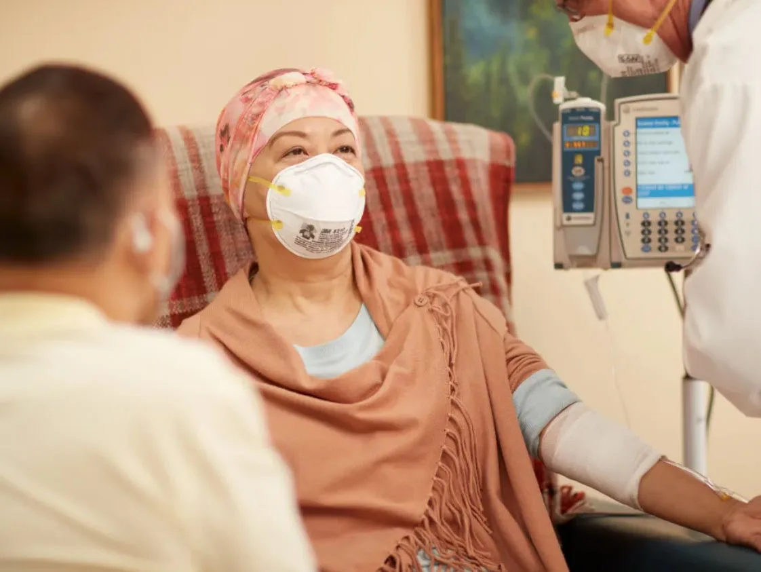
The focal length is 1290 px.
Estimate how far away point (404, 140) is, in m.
1.95
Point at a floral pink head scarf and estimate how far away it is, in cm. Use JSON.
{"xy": [270, 118], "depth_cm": 170.6}
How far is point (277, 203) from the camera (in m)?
1.69
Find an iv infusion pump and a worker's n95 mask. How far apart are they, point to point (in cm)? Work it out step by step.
Iv infusion pump: pixel (622, 185), depth ~ 190.8 cm
Worker's n95 mask: pixel (316, 205), depth ~ 166.7 cm
Offset across the image ~ 44.3 cm
Depth offset = 190.8 - 166.7 = 24.1 cm
Distance = sqrt(offset across the image**2 + depth offset**2) = sqrt(44.3**2 + 24.1**2) = 50.4 cm
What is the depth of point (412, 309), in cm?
171.8
